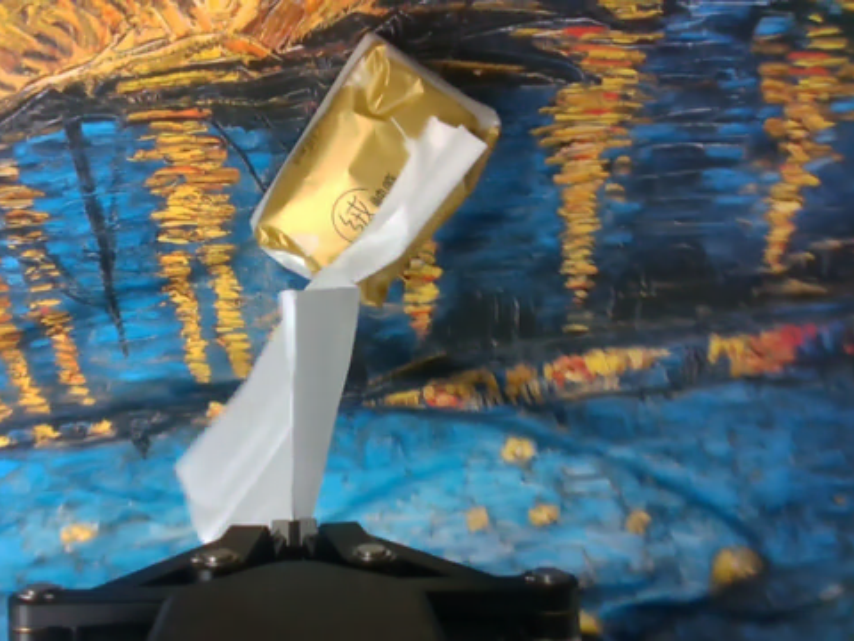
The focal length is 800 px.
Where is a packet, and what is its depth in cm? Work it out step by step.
Pixel: (333, 184)
Edges: (316, 273), (440, 78)
Span in the image = √((440 − 316)² + (273 − 78)²) = 231 px
Real span ≈ 12.8 cm
Distance = focal length × real span ÷ span in the image = 800 × 12.8 ÷ 231 = 44.3 cm
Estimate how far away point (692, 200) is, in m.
0.535
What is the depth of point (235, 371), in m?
0.564
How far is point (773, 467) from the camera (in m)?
0.656
